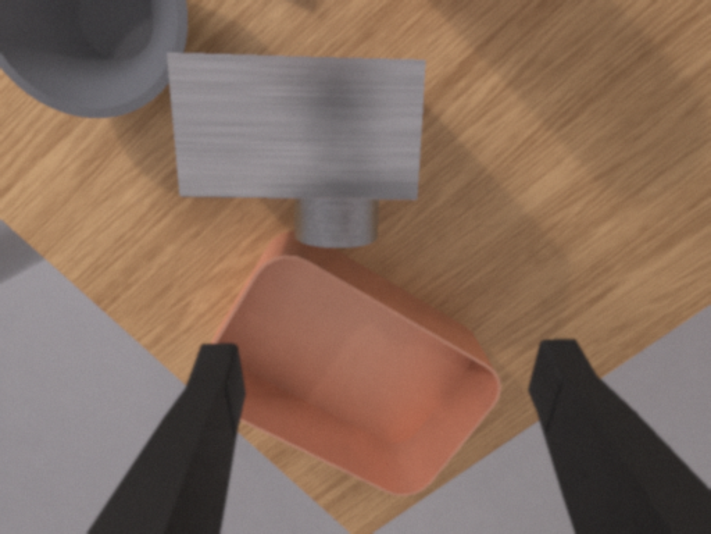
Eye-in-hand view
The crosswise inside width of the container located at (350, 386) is 11 centimeters.
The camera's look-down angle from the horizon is 71°.
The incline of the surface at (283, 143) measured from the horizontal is 0°.
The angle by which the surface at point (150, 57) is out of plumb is 33°.
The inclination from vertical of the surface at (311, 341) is 90°.
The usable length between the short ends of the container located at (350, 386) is 17 centimeters.
